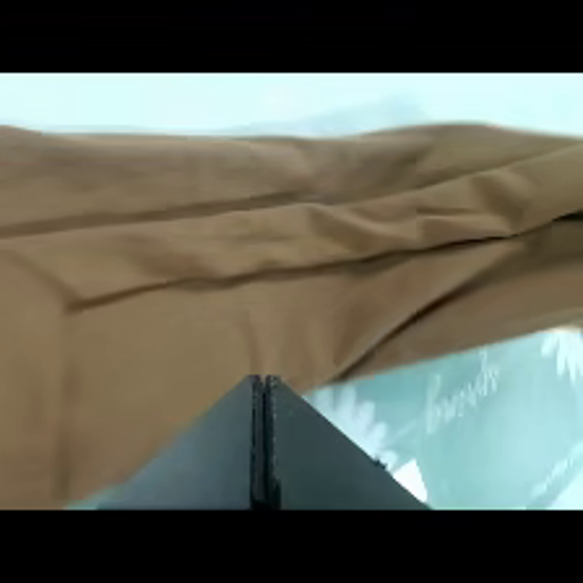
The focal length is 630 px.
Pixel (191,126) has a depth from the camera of 35.7 cm.
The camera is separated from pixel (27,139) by 29.6 cm.
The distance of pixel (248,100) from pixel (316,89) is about 5.9 cm.
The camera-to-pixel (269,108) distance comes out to 39.2 cm.
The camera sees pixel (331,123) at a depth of 42.2 cm.
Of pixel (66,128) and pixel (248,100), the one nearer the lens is pixel (66,128).
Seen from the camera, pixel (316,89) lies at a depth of 41.8 cm.
